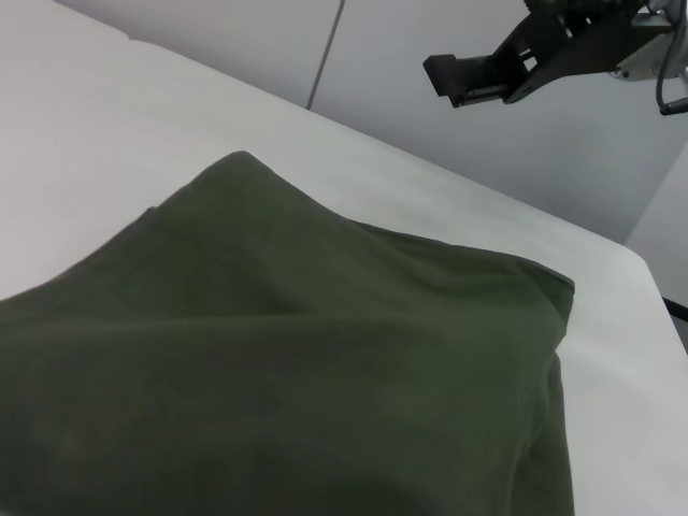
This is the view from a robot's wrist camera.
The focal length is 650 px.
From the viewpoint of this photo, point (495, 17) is 68 cm away.
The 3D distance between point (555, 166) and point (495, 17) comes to 17 cm.
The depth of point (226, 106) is 63 cm.
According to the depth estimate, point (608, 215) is 73 cm from the camera.
